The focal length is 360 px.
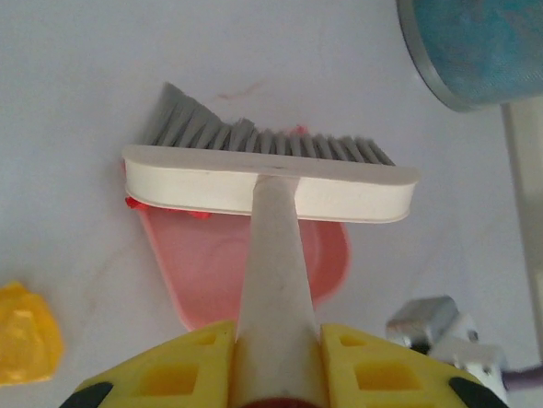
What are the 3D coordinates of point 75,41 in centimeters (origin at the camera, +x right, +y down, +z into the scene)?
(-11.2, -9.3, 20.8)

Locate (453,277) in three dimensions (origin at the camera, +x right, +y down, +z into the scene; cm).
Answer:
(20.5, 8.3, 40.3)

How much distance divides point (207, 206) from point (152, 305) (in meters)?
0.080

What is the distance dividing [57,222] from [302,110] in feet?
0.640

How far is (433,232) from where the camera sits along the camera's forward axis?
39.0 cm

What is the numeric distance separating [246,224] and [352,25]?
22.5 centimetres

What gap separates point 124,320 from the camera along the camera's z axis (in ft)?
0.684

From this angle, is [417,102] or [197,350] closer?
[197,350]

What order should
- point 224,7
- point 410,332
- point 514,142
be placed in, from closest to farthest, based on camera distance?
point 410,332
point 224,7
point 514,142

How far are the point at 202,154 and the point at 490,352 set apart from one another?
0.157 meters

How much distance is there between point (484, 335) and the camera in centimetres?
43.2

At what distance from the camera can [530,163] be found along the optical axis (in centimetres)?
54.2

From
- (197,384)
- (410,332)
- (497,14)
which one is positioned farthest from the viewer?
(497,14)

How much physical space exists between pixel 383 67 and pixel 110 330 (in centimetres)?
33.4

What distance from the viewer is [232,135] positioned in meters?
0.223

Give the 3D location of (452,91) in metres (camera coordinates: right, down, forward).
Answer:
(0.203, -0.126, 0.402)

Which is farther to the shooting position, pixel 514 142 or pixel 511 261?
pixel 514 142

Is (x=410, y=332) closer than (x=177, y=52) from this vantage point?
Yes

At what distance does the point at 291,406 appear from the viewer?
69 millimetres

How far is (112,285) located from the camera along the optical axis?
0.678 feet

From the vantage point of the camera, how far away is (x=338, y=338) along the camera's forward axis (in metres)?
0.081

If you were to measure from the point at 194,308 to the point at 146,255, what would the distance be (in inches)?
1.79

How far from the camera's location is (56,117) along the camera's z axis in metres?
0.198
